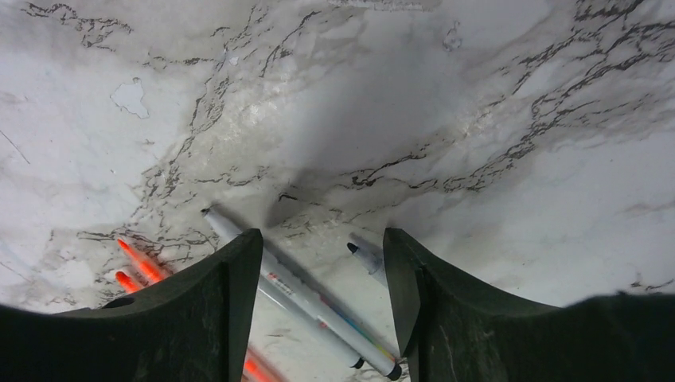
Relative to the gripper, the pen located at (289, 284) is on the left.
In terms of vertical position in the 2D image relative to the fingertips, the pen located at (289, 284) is further down.
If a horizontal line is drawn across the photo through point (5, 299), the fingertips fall above it.
